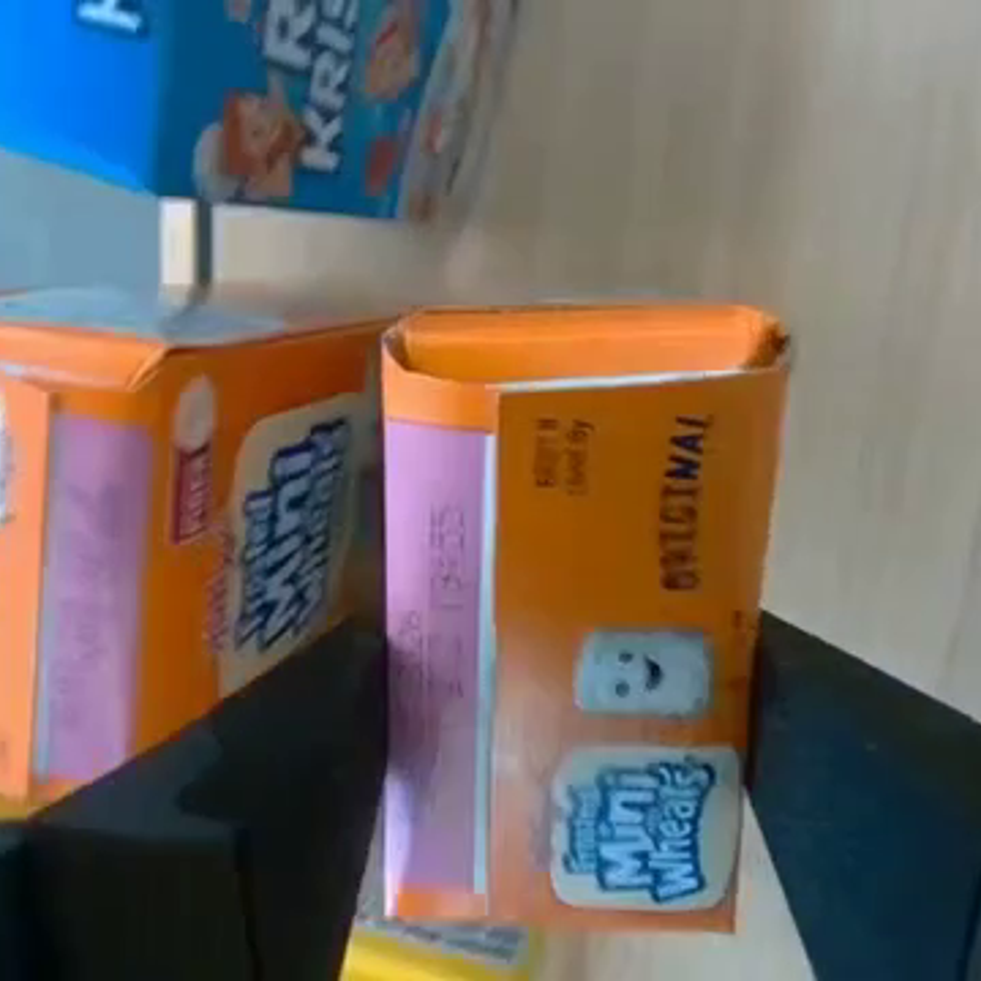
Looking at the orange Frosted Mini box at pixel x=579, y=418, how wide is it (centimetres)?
3.8

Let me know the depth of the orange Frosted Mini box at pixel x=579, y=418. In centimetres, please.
8.4

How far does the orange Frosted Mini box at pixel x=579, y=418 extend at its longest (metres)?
0.067

